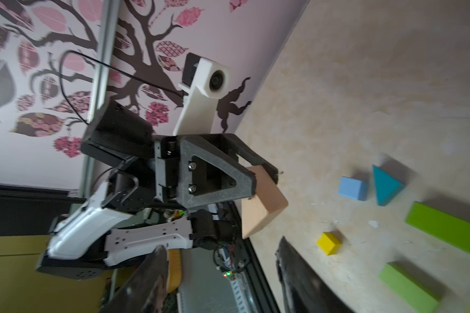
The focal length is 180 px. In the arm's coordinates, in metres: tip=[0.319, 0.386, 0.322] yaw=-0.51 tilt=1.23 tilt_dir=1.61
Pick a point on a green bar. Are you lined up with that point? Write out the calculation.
Green bar: pixel (419, 297)
Going straight down, the gripper lands at: (405, 253)
Offset right in the image ~ 0.003 m
Offset up in the image ~ -0.042 m
Image right, in the arm's axes = (cos(yaw), sin(yaw)) = (cos(-0.51), sin(-0.51)) = (0.873, -0.488)
Image up, in the arm's axes = (-sin(yaw), cos(yaw)) = (0.488, 0.873)
Move = offset right * image right + offset up * image up = 0.003 * (0.873, -0.488) + (-0.042) * (0.488, 0.873) = (-0.018, -0.038) m
New position = tip + move = (0.319, 0.386) + (-0.018, -0.038) = (0.301, 0.348) m
Length of the move = sqrt((-0.018)**2 + (-0.038)**2) = 0.042 m
Lined up (within 0.02 m)? 0.042 >= 0.02, so no
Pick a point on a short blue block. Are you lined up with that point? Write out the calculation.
Short blue block: pixel (352, 187)
Going straight down, the gripper lands at: (405, 253)
Offset right in the image ~ -0.025 m
Offset up in the image ~ 0.088 m
Image right, in the arm's axes = (cos(yaw), sin(yaw)) = (cos(-0.51), sin(-0.51)) = (0.873, -0.488)
Image up, in the arm's axes = (-sin(yaw), cos(yaw)) = (0.488, 0.873)
Move = offset right * image right + offset up * image up = -0.025 * (0.873, -0.488) + 0.088 * (0.488, 0.873) = (0.021, 0.089) m
New position = tip + move = (0.319, 0.386) + (0.021, 0.089) = (0.340, 0.475) m
Length of the move = sqrt(0.021**2 + 0.089**2) = 0.091 m
Lined up (within 0.02 m)? 0.091 >= 0.02, so no
